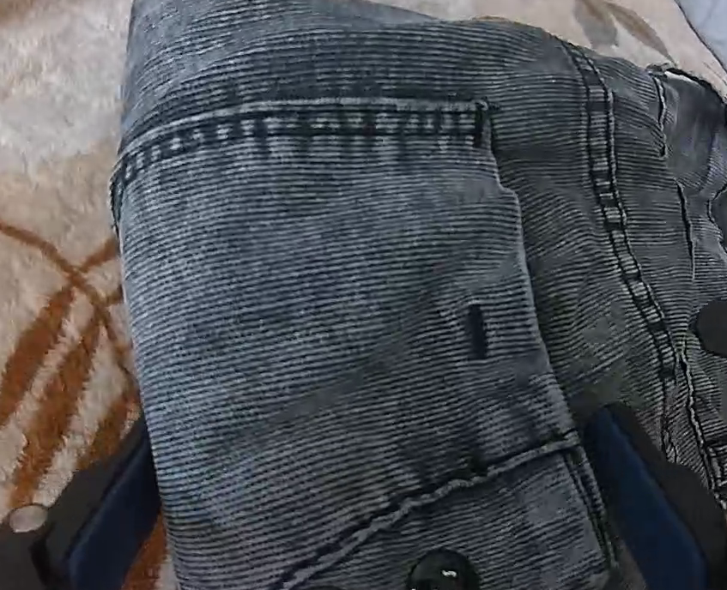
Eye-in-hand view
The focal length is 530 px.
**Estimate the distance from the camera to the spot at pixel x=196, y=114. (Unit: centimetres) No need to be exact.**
9

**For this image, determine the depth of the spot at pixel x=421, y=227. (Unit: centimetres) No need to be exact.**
11

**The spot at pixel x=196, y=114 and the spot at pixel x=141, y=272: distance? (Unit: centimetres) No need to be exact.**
3

